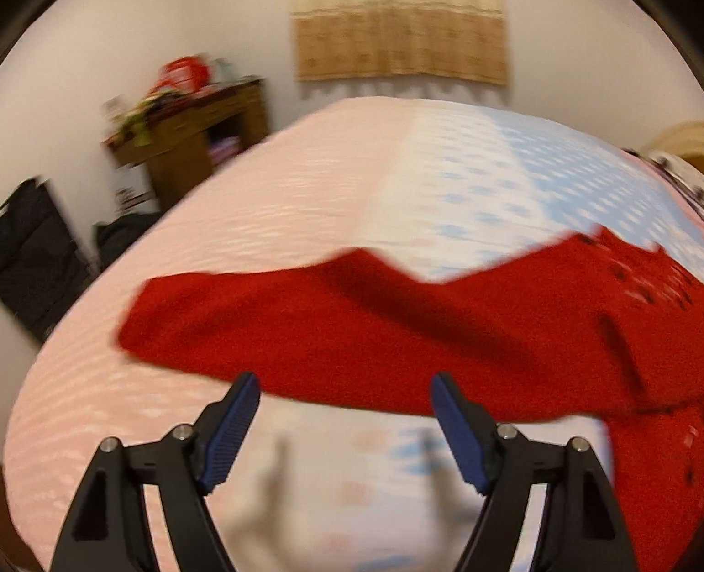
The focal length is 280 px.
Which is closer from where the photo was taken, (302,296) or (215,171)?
(302,296)

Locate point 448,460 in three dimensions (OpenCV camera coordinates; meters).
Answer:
(0.053, 0.094, 0.123)

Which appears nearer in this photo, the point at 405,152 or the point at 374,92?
the point at 405,152

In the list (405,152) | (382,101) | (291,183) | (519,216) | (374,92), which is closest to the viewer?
(519,216)

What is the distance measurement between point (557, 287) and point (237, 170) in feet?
1.720

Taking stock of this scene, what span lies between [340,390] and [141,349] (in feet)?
0.534

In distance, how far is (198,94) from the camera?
123.9cm

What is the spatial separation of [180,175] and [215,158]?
351 millimetres

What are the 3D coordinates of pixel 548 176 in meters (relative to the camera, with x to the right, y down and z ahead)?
(0.342, -0.195, 0.369)

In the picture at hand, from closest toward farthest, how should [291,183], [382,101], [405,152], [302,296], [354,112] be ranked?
[302,296] < [291,183] < [405,152] < [354,112] < [382,101]

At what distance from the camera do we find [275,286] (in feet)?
0.695

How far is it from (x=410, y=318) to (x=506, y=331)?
0.065 m

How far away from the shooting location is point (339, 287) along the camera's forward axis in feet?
0.647

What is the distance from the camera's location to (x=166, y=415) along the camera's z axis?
0.464 feet

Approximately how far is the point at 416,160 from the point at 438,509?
1.440 feet

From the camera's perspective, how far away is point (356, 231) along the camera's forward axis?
27.5cm

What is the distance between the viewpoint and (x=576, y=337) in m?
0.156

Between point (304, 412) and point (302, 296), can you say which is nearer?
point (304, 412)

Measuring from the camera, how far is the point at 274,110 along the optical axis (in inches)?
71.92

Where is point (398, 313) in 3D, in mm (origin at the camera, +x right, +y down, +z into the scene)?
(30, 18, 176)

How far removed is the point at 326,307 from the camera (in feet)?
0.640

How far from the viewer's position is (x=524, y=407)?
5.20 inches

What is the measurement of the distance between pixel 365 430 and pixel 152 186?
1708 mm
